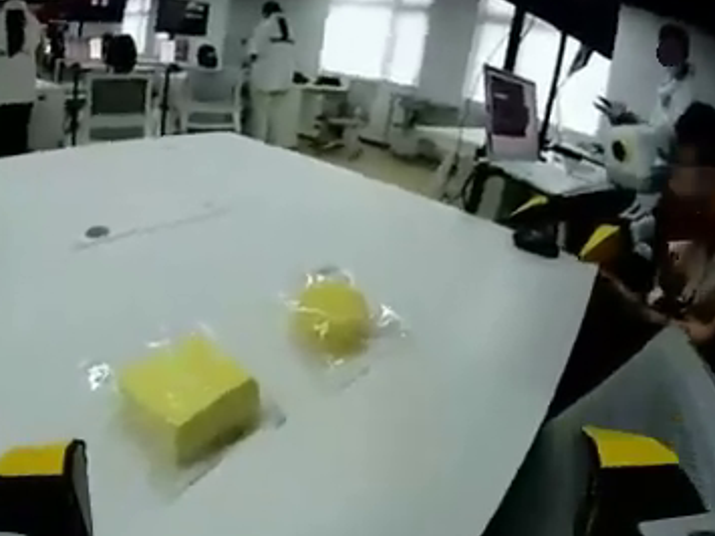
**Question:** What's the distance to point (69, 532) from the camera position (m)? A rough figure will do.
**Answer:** Estimated at 0.06 m.

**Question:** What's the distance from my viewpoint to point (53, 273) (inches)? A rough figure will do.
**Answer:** Roughly 17 in from the viewpoint.

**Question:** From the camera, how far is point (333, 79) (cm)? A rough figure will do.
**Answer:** Depth: 489 cm.

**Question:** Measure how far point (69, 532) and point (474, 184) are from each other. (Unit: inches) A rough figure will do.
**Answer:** approx 47 in

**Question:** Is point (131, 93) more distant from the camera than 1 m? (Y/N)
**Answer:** Y.

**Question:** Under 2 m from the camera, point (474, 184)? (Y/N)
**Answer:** Y.

